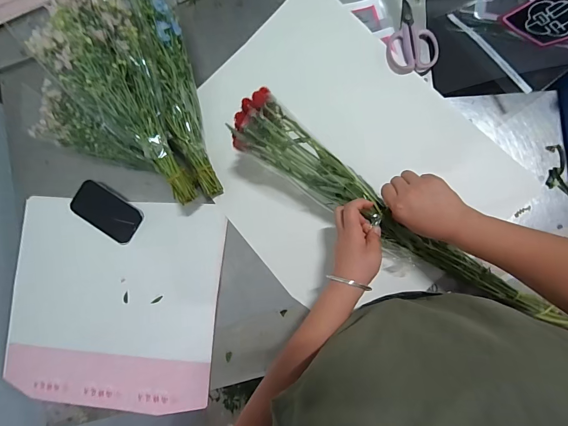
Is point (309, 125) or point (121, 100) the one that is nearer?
point (121, 100)

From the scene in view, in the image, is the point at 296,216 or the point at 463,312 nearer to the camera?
the point at 463,312

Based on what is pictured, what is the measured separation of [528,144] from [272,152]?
0.460 m

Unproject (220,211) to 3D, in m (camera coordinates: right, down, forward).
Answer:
(-0.121, -0.002, 0.653)

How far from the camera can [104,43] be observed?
58.7cm

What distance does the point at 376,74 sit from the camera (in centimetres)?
62.3

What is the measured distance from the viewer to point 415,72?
0.600m

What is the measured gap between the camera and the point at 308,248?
0.617 meters

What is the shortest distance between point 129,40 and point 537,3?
735mm

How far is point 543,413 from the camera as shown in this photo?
0.589ft

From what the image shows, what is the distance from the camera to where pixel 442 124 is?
0.582 m

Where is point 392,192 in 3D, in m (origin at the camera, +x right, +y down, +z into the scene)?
(0.161, -0.031, 0.469)

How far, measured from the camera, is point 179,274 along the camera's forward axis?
652 millimetres

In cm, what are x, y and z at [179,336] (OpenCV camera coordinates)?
(-19.2, 23.0, 63.0)

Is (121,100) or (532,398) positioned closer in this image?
(532,398)

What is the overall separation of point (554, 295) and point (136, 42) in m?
0.742

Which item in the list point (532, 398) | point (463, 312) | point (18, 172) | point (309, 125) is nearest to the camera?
point (532, 398)

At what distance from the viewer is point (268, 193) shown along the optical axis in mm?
651

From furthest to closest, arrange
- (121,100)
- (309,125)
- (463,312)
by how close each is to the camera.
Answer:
(309,125) > (121,100) > (463,312)

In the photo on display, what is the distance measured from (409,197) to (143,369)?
576 millimetres

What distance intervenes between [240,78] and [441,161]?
41.9 cm

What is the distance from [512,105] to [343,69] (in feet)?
1.059

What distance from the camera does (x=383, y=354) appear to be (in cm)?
28.7
